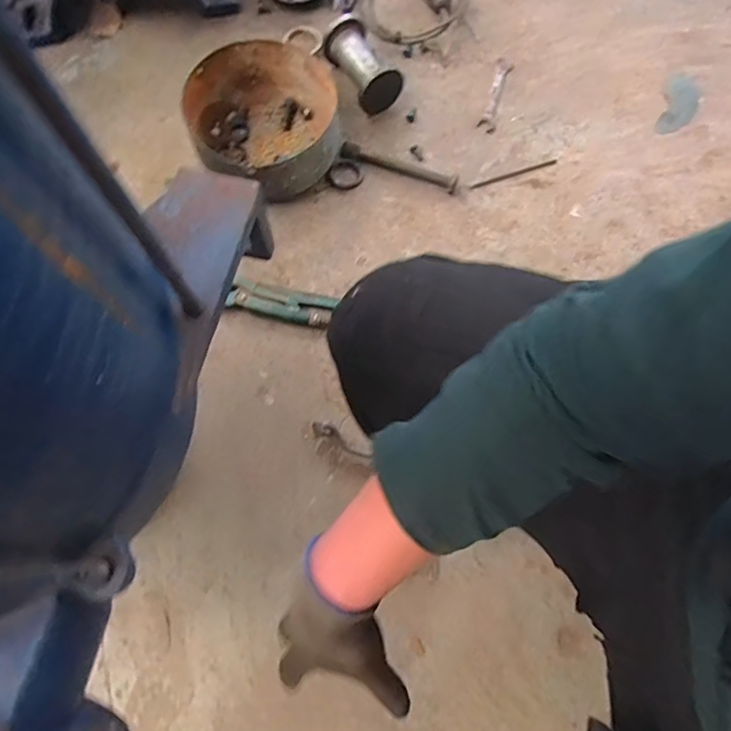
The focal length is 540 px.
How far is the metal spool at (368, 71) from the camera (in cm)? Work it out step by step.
Opposite edges: (330, 24), (392, 105)
Physical span across the view ≈ 18.7 cm
Span in the image = √((392 - 330)² + (105 - 24)²) = 102 px
Depth = focal length × physical span / span in the image = 540 × 18.7 / 102 = 99.0 cm
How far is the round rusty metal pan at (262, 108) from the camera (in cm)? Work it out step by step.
Opposite edges: (184, 121), (340, 121)
Physical span across the view ≈ 27.1 cm
Span in the image = 340 - 184 = 156 px
Depth = focal length × physical span / span in the image = 540 × 27.1 / 156 = 93.8 cm
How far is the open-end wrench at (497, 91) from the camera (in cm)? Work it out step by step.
Opposite edges: (510, 63), (486, 132)
Physical span across the view ≈ 13.9 cm
Span in the image = √((510 - 486)² + (132 - 63)²) = 73 px
Depth = focal length × physical span / span in the image = 540 × 13.9 / 73 = 102.8 cm
